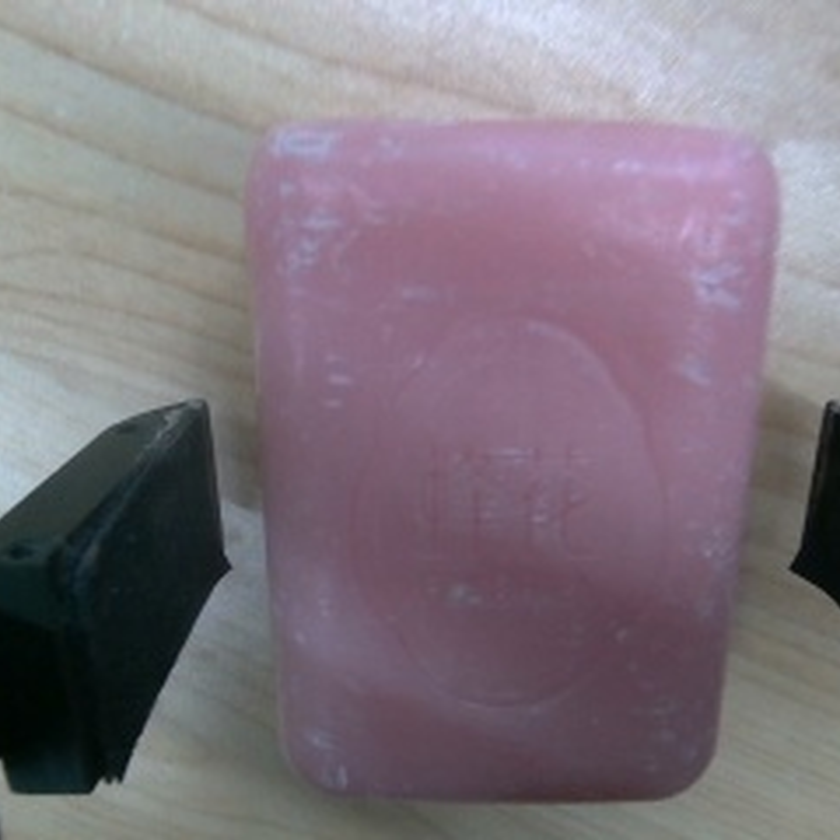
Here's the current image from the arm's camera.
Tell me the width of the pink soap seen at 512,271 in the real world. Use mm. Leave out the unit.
48
